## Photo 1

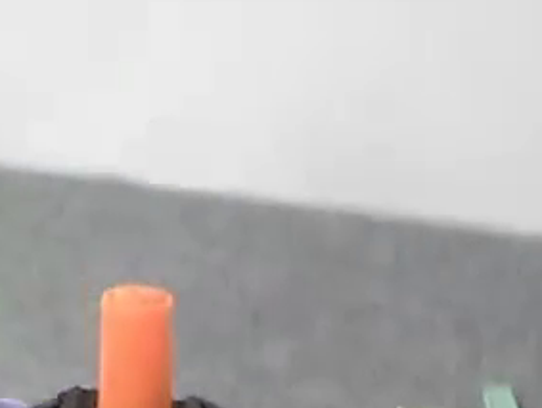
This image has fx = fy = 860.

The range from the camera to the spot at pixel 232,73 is 58.3 centimetres.
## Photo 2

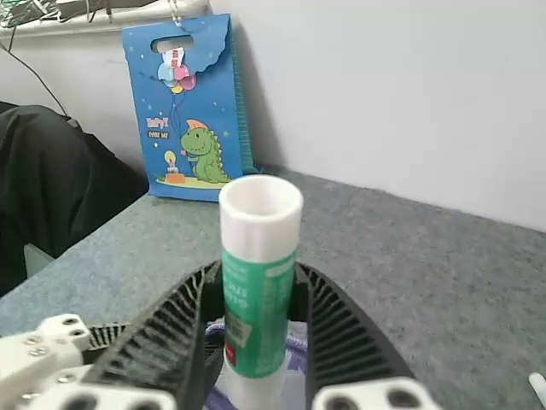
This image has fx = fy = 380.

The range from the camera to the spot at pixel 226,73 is 54.4 centimetres.
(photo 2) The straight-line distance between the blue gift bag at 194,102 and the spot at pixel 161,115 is 6.6 centimetres.
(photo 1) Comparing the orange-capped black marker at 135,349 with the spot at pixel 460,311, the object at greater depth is the spot at pixel 460,311.
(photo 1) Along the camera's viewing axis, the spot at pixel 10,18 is 60.7 centimetres out.
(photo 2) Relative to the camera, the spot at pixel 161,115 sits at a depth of 60.1 centimetres.
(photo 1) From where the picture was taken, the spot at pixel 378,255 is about 56.9 centimetres away.
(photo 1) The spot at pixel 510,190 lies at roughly 57.3 centimetres from the camera.
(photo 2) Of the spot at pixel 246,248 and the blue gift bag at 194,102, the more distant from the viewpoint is the blue gift bag at 194,102.
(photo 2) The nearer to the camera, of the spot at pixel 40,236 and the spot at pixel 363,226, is the spot at pixel 363,226.
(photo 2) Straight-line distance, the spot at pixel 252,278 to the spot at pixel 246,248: 1.1 centimetres.
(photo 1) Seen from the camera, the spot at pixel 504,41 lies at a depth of 51.9 centimetres.
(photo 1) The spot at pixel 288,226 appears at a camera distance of 59.7 centimetres.
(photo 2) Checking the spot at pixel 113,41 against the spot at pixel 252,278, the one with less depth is the spot at pixel 252,278.
